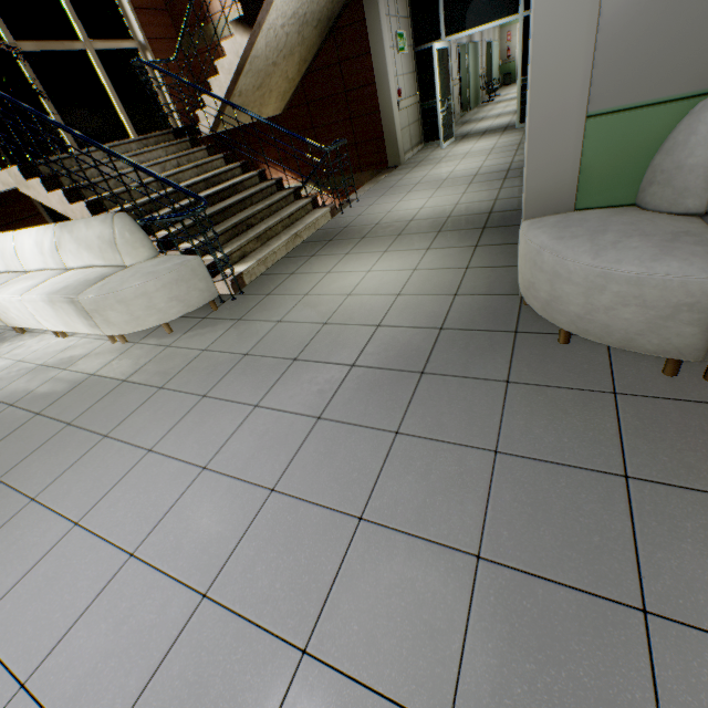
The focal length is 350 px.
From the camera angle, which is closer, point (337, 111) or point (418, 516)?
point (418, 516)

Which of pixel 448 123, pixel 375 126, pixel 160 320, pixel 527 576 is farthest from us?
pixel 448 123

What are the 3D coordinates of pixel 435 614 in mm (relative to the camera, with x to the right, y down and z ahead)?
(283, 906, 1231)

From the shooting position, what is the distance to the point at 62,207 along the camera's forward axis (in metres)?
4.40

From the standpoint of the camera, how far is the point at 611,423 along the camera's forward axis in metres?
1.67

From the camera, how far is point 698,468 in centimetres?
142

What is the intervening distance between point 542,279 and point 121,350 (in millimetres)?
3787

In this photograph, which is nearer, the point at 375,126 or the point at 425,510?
the point at 425,510

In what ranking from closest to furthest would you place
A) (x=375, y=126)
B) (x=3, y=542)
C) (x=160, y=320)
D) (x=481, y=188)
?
(x=3, y=542), (x=160, y=320), (x=481, y=188), (x=375, y=126)

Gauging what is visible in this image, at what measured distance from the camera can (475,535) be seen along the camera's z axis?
1406 millimetres

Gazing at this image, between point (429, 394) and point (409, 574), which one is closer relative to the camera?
point (409, 574)

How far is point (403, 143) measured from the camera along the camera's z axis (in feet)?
27.0

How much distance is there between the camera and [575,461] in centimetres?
155

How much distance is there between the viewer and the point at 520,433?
1734mm

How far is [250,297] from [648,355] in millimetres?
3449

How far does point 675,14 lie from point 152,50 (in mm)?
10138

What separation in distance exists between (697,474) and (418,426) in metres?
1.13

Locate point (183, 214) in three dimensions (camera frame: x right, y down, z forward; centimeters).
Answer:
(-163, -133, 337)

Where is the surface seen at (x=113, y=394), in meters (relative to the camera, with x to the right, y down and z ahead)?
(-1.98, 0.33, 2.92)

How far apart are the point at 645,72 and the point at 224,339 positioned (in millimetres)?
3289

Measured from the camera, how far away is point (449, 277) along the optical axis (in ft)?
10.5

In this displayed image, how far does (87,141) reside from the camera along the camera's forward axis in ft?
12.1

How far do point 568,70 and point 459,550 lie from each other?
240 centimetres
